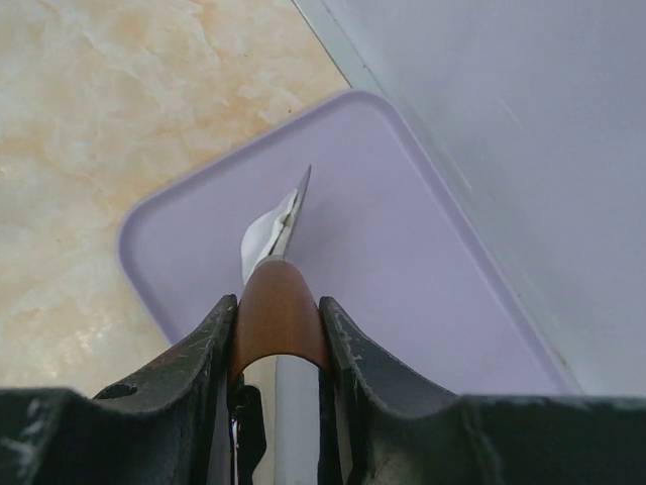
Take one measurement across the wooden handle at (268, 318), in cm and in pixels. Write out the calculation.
Real span: about 2.3 cm
Endpoints: (236, 322), (318, 313)
Span in the image = sqrt((318 - 236)^2 + (322 - 313)^2) = 82 px
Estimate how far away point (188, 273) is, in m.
0.274
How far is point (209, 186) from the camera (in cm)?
28.6
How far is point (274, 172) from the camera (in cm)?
29.7
